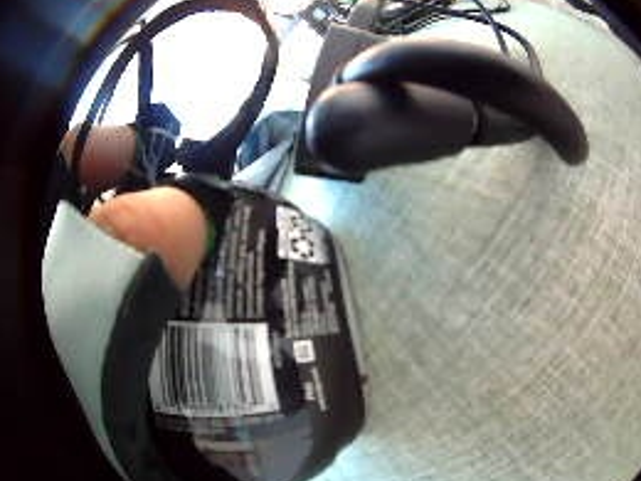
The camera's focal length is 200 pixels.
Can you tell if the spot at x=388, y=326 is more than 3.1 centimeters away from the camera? yes
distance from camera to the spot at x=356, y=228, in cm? 9.6
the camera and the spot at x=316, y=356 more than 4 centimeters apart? yes
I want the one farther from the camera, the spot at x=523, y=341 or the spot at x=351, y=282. spot at x=351, y=282
